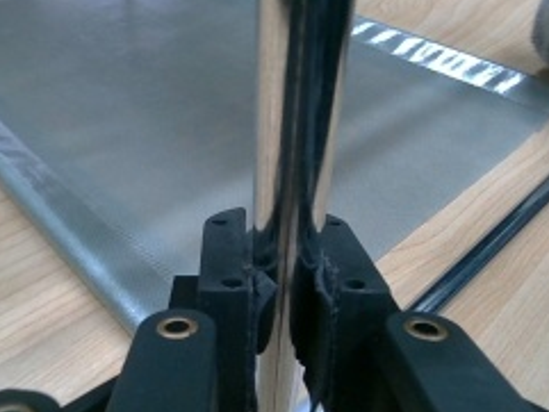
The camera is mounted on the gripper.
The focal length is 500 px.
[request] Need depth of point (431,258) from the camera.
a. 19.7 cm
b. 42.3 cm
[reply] a
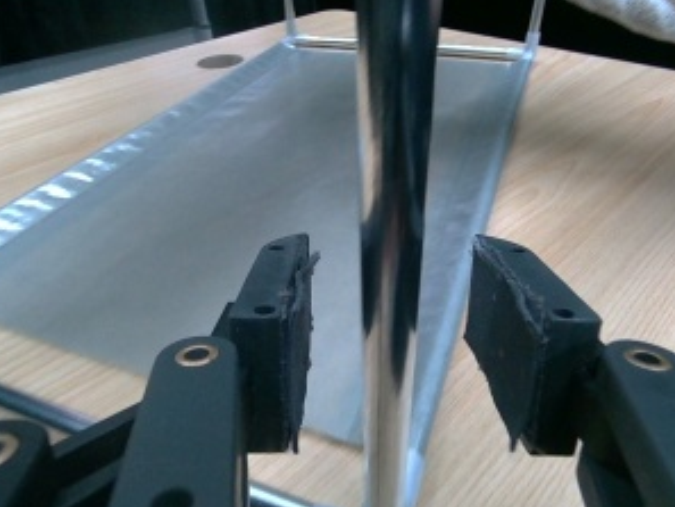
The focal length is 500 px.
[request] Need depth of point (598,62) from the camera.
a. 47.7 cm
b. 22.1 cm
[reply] a
